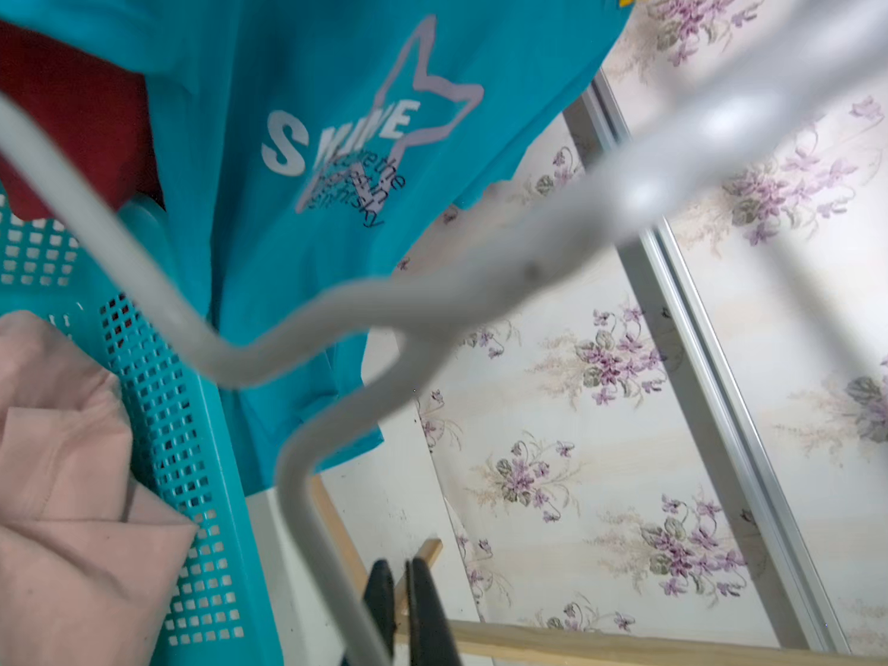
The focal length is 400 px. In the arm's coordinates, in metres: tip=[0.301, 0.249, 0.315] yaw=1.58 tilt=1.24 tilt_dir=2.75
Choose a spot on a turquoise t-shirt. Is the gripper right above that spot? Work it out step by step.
Turquoise t-shirt: at (338, 117)
Going straight down, the gripper lands at: (107, 610)
Gap right in the picture ≈ -0.014 m, ignoring height (the point only appears right of the landing spot because of the viewpoint)
Gap up in the picture ≈ 0.223 m
Picture right, in the arm's axes = (cos(yaw), sin(yaw)) = (cos(1.58), sin(1.58)) = (-0.009, 1.000)
Picture up, in the arm's axes = (-sin(yaw), cos(yaw)) = (-1.000, -0.009)
Move = gap right · picture right + gap up · picture up = -0.014 · (-0.009, 1.000) + 0.223 · (-1.000, -0.009) = (-0.223, -0.016) m
Target = tip + move = (0.301, 0.249) + (-0.223, -0.016) = (0.078, 0.233) m
Length of the move = √((-0.223)² + (-0.016)²) = 0.224 m
Lined up (within 0.02 m)? 0.224 ≥ 0.02, so no
